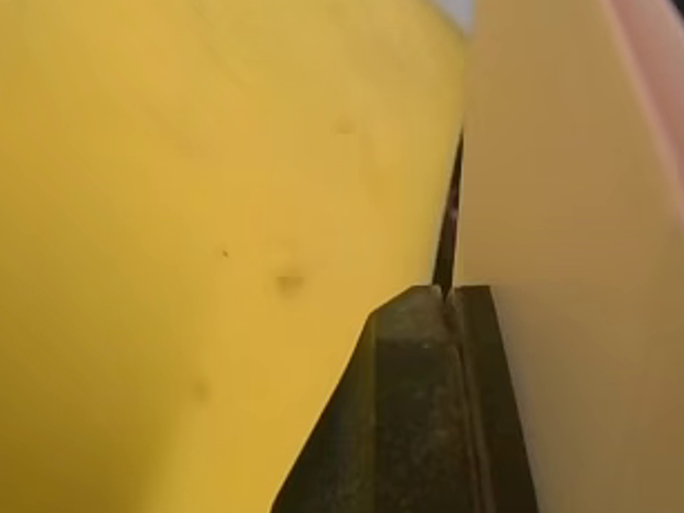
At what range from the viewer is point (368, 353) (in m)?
0.07

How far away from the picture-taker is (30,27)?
0.20 meters

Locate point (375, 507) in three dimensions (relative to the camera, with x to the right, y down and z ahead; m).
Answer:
(0.002, 0.017, 0.059)

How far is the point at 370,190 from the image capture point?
29.0 centimetres

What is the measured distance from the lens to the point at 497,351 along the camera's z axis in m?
0.07

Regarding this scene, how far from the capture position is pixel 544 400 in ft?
0.20

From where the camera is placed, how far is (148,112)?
22.3cm

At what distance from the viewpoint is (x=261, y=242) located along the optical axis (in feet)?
0.76

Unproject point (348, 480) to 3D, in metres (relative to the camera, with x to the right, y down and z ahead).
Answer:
(0.001, 0.016, 0.062)

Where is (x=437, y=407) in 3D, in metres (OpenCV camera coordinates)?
(0.007, 0.011, 0.065)

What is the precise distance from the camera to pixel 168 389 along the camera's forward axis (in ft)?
0.60

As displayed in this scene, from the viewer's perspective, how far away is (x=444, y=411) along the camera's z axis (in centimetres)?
6.4
